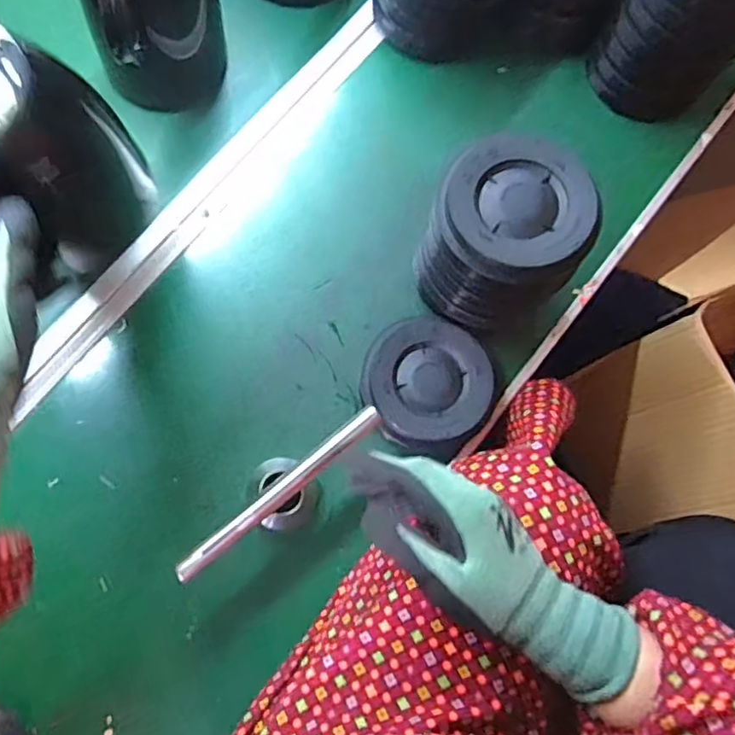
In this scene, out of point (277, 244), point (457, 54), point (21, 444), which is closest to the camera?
point (21, 444)

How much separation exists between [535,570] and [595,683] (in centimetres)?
6.6

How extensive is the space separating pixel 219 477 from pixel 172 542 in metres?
0.070

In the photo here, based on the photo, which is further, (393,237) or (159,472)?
(393,237)

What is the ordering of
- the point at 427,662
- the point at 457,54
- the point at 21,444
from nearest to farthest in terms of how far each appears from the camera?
the point at 427,662 < the point at 21,444 < the point at 457,54

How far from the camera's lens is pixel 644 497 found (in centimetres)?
74.3

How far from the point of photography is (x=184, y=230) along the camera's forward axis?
0.583m

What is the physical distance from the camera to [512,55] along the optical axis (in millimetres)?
678

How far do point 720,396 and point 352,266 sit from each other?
1.297 feet

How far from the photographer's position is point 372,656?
0.436 m

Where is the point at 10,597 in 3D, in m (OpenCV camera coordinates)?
(-0.205, 0.131, 0.322)

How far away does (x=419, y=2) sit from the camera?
59.4cm

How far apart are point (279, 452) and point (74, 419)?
0.191 meters

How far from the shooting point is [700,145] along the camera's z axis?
68.9 centimetres

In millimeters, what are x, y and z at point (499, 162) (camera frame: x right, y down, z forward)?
(97, -158, 485)

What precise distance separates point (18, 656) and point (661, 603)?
1.586 ft

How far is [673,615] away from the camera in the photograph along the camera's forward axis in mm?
398

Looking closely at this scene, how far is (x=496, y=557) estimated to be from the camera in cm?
37.9

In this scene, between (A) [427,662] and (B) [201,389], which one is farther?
(B) [201,389]

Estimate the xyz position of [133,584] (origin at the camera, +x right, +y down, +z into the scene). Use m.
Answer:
(-0.207, 0.189, 0.508)

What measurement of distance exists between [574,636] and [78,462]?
415 millimetres

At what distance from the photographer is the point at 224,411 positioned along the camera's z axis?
55.0 centimetres

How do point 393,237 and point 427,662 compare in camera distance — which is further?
point 393,237
